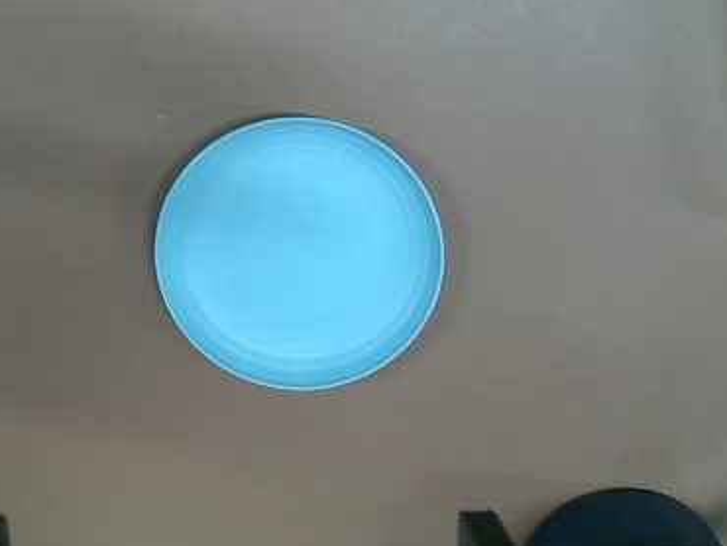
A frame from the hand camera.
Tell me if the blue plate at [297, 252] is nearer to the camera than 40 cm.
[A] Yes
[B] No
[B] No
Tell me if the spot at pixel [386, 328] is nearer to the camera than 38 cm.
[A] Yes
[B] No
[B] No
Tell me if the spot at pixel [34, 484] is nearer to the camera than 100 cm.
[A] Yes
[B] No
[A] Yes
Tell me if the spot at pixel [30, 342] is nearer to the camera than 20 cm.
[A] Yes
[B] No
[B] No
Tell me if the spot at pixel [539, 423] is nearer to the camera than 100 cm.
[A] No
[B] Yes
[B] Yes
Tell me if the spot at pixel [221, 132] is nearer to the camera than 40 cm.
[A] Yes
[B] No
[B] No
